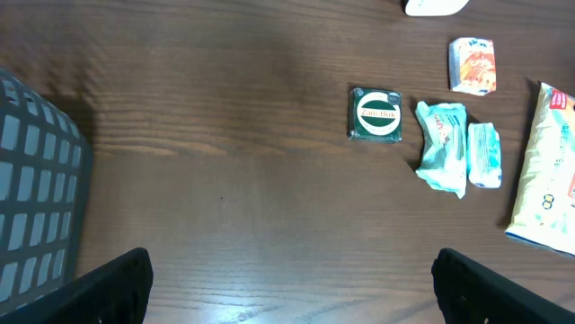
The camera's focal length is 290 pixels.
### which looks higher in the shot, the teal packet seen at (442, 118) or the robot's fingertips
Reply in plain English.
In the shot, the teal packet seen at (442, 118) appears higher than the robot's fingertips.

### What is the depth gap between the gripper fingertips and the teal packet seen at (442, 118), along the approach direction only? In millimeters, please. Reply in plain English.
To be level with the teal packet seen at (442, 118), the gripper must still advance 286 mm.

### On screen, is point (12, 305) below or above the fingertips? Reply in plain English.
In the image, point (12, 305) is below the fingertips.

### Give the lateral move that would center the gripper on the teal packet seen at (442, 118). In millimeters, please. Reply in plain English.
Lining my fingers up with the teal packet seen at (442, 118) takes a sideways move of 194 mm to the right.

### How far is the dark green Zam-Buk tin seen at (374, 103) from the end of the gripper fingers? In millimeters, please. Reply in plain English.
The distance from the fingertips to the dark green Zam-Buk tin is 308 mm.

